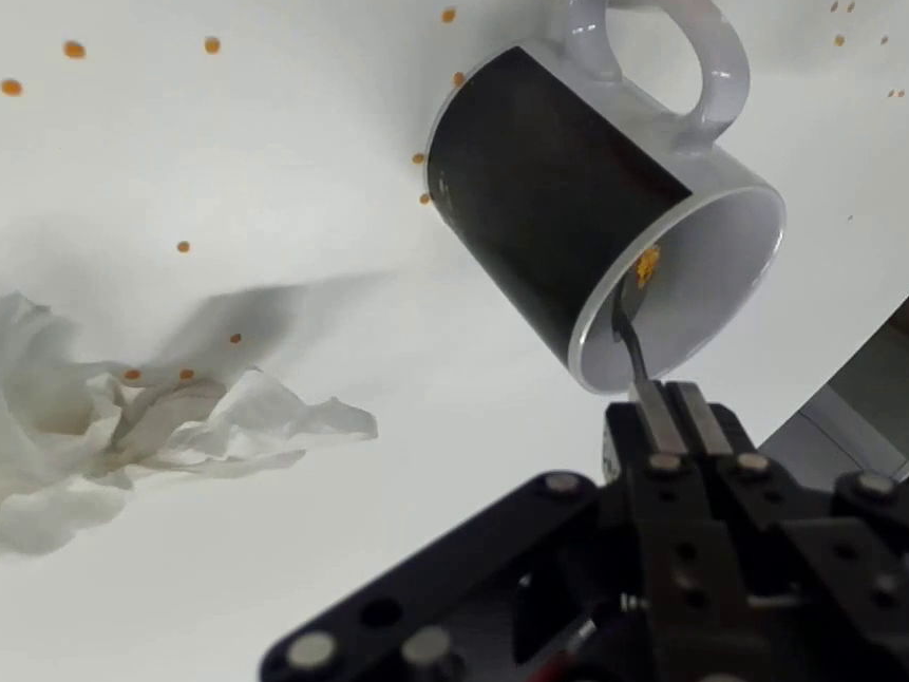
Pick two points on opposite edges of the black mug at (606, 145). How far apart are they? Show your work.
Real span ~ 12.2 cm
Opposite edges: (521, 43), (740, 307)
Apparent span = sqrt((740 - 521)**2 + (307 - 43)**2) = 343 px
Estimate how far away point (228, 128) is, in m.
0.215
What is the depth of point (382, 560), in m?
0.481
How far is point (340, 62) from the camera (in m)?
0.221
